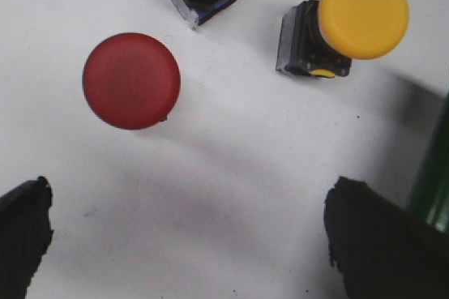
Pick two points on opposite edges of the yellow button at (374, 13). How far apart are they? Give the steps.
Physical span ≈ 3.8 cm
Endpoints: (318, 13), (408, 13)
Span in pixels = 408 − 318 = 90 px
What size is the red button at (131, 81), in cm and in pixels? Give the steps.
Physical span ≈ 3.8 cm
Endpoints: (83, 81), (180, 81)
Span in pixels = 180 − 83 = 97 px
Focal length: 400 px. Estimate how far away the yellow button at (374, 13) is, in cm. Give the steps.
Distance = focal length × physical span / span in pixels = 400 × 3.8 / 90 = 16.9 cm
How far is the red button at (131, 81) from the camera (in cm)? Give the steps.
Distance = focal length × physical span / span in pixels = 400 × 3.8 / 97 = 15.7 cm
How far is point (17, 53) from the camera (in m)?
0.22
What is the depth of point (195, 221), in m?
0.23
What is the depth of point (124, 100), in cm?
15.4
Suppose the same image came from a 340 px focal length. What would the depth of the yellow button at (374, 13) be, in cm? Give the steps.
Distance = focal length × physical span / span in pixels = 340 × 3.8 / 90 = 14.4 cm
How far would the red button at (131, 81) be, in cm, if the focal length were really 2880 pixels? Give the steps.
Distance = focal length × physical span / span in pixels = 2880 × 3.8 / 97 = 112.8 cm
